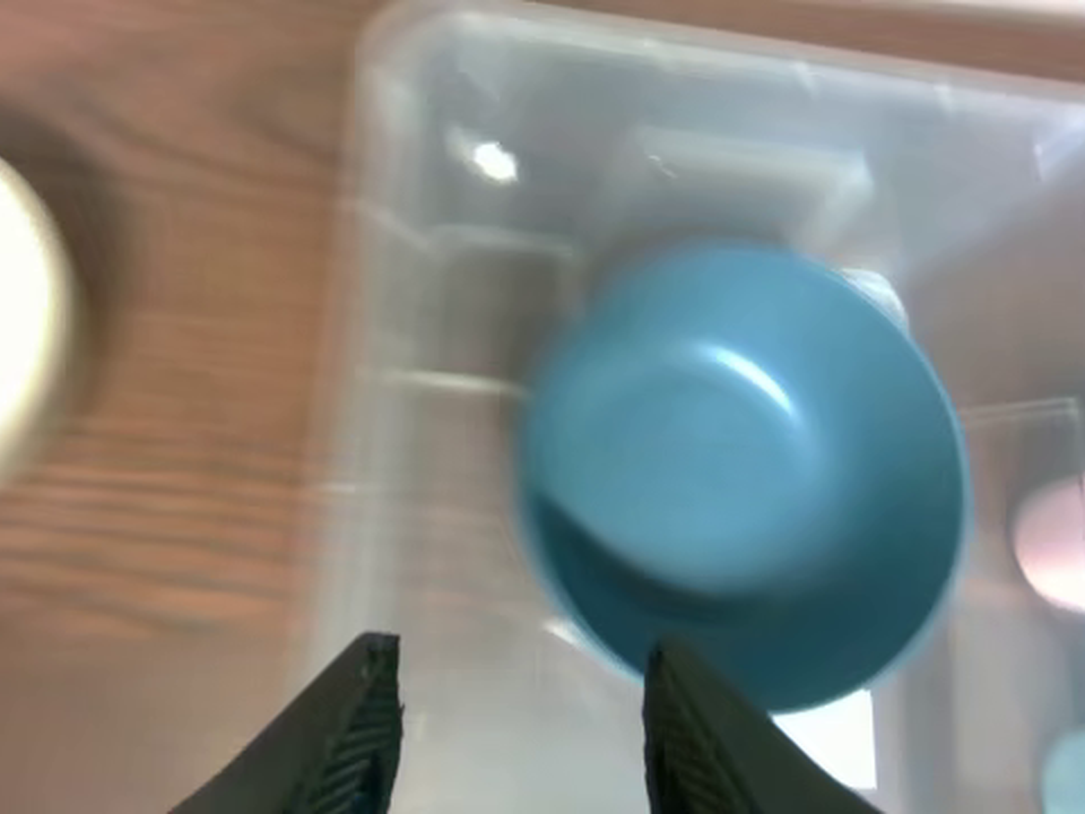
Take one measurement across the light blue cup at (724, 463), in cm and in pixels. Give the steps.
Physical span ≈ 15.7 cm
Edges: (575, 329), (916, 636)
Span in pixels = √((916 − 575)² + (636 − 329)²) = 459 px
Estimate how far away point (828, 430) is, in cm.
30.1
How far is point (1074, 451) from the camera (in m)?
0.29
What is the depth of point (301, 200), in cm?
34.9
